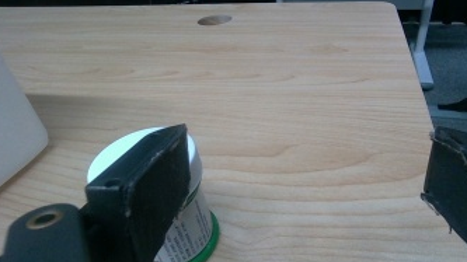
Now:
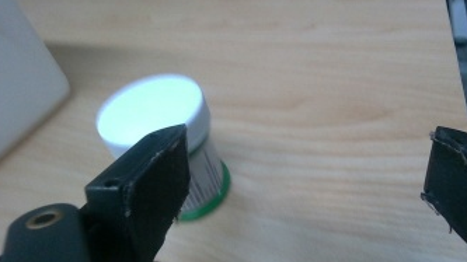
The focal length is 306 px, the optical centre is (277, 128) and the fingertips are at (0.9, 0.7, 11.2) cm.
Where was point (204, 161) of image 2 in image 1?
[195, 210]
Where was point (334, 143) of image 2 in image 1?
[320, 188]
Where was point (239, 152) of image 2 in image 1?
[227, 201]
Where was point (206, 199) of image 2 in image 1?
[196, 251]
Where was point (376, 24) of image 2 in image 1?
[351, 74]
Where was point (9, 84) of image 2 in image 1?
out of view
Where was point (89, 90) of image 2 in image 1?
[68, 143]
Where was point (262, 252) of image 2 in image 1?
out of view
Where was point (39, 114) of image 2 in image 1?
[14, 168]
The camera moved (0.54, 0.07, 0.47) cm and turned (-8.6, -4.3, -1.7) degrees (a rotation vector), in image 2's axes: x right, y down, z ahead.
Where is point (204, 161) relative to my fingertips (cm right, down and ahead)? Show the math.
Match in image 1: (195, 210)
Lens distortion: small
Corrected for the turn = (195, 210) rotated by (8.6, 4.3, 1.7) degrees = (219, 159)
Disparity in x = 219 - 204 = 15 px
Pixels from centre = 219 - 277 = -58 px
Depth = (focal length * move right - pixels from centre * move ahead) / disparity = (306 * 0.54 - (-58) * 0.47) / 15 = (165.24 - (-27.26)) / 15 = 192.5 / 15 = 12.8 cm
Right of the camera = (x - centre x) * depth / focal length = (204 - 277) * 12.8 / 306 = -3.1 cm
Down from the camera = (y - centre y) * depth / focal length = (161 - 128) * 12.8 / 306 = 1.4 cm
From the fingertips = (right, down, depth) - fingertips = (-3.1, 1.4, 12.8) - (0.9, 0.7, 11.2) = (-4.0, 0.7, 1.6) cm
If I closed now, would that point be between the fingertips? maybe
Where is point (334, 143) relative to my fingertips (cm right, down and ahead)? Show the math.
Match in image 1: (320, 188)
Lens distortion: small
Corrected for the turn = (320, 188) rotated by (8.6, 4.3, 1.7) degrees = (342, 143)
Disparity in x = 342 - 334 = 8 px, too small to triangulate
Estimated depth ~ 16.7 cm
Right of the camera = (x - centre x) * depth / focal length = (334 - 277) * 16.7 / 306 = 3.1 cm
Down from the camera = (y - centre y) * depth / focal length = (143 - 128) * 16.7 / 306 = 0.8 cm
From the fingertips = (right, down, depth) - fingertips = (3.1, 0.8, 16.7) - (0.9, 0.7, 11.2) = (2.2, 0.1, 5.5) cm
If I closed now, would that point be between the fingertips? no
